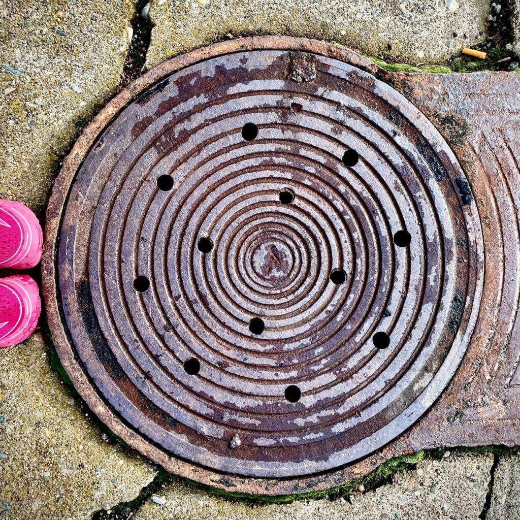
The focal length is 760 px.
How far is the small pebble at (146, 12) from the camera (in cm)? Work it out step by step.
Edges: (149, 1), (145, 19)
Actual span ≈ 2.5 cm
Apparent span = √((149 − 145)² + (19 − 1)²) = 18 px
Distance = focal length × actual span / apparent span = 760 × 2.5 / 18 = 105.6 cm
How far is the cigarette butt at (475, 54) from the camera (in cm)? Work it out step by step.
Edges: (462, 50), (486, 56)
Actual span ≈ 3.6 cm
Apparent span = √((486 − 462)² + (56 − 50)²) = 25 px
Distance = focal length × actual span / apparent span = 760 × 3.6 / 25 = 109.4 cm
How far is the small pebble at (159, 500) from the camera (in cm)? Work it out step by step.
Edges: (150, 497), (166, 502)
Actual span ≈ 2.2 cm
Apparent span = √((166 − 150)² + (502 − 497)²) = 17 px
Distance = focal length × actual span / apparent span = 760 × 2.2 / 17 = 98.4 cm
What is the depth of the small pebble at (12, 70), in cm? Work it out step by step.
Edges: (1, 66), (21, 74)
Actual span ≈ 3.0 cm
Apparent span = √((21 − 1)² + (74 − 66)²) = 22 px
Distance = focal length × actual span / apparent span = 760 × 3.0 / 22 = 103.6 cm
